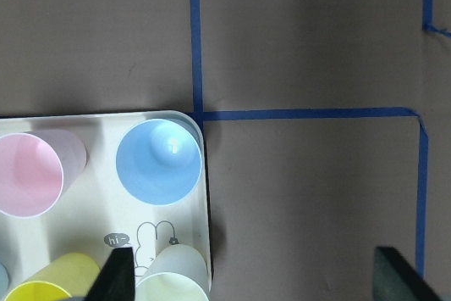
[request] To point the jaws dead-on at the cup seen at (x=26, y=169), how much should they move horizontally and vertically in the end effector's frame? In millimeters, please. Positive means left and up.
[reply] (217, -25)
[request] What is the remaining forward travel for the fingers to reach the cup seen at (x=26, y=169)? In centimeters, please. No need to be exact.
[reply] 23
